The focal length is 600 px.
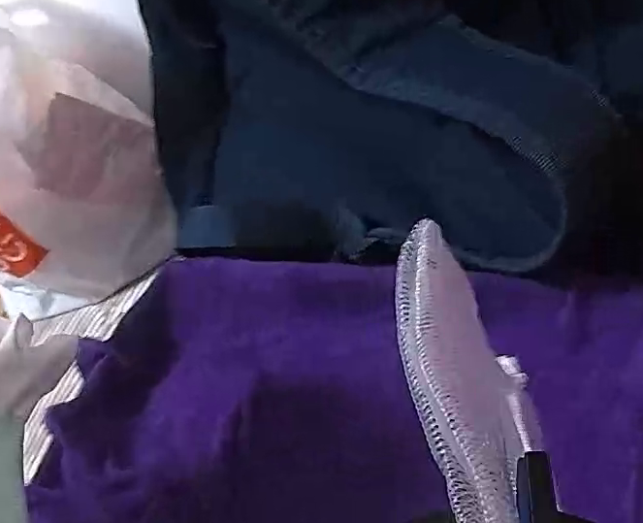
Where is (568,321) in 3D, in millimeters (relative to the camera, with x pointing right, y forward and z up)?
(118, 267, -28)

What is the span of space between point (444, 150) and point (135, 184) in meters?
0.257

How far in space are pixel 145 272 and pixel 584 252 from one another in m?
0.366

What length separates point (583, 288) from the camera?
264mm

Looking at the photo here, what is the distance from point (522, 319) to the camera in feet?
0.933

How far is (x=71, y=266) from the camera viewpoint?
46.7 centimetres

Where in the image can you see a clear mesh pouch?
[449,395]

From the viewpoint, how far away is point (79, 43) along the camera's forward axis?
0.521 metres

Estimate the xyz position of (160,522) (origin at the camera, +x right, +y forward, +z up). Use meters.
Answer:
(-0.096, 0.299, -0.136)

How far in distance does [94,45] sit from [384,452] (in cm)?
45.9

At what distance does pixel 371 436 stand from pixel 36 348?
16.9cm

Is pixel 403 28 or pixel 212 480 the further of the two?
pixel 212 480

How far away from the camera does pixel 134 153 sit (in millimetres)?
466

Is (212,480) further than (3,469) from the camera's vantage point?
Yes

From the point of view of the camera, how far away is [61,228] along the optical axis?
44.0 cm

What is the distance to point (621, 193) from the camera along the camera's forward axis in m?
0.230

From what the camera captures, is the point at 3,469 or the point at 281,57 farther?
the point at 281,57

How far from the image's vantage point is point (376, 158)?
0.368m
